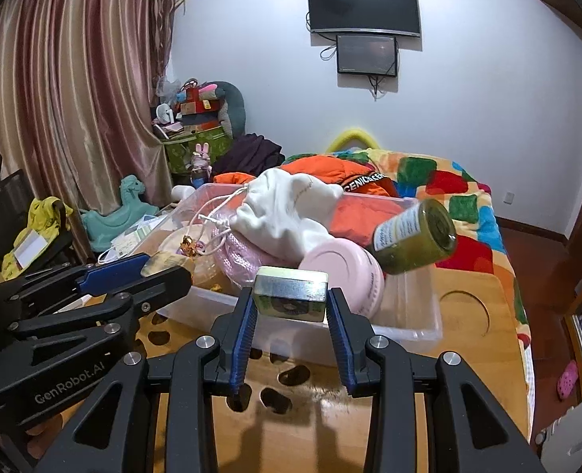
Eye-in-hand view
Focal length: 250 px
Seen from the camera, of the surface at (x=360, y=172) and the surface at (x=266, y=391) the further one is the surface at (x=360, y=172).
Judging by eye, the surface at (x=170, y=359) is 2.7 inches from the camera.
Depth comparison of the surface at (x=462, y=241) and the surface at (x=332, y=309): the farther is the surface at (x=462, y=241).
Checking the surface at (x=467, y=115) against the surface at (x=430, y=211), the farther from the camera turns out to be the surface at (x=467, y=115).
